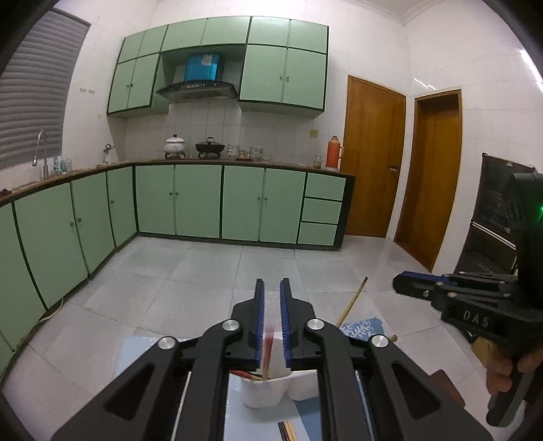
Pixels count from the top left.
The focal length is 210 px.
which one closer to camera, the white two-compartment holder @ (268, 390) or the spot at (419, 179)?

white two-compartment holder @ (268, 390)

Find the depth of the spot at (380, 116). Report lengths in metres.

2.01

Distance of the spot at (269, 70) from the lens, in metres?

1.47

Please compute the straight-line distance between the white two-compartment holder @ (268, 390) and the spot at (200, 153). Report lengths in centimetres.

206

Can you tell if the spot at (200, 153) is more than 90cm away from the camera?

yes

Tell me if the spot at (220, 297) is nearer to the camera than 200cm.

yes

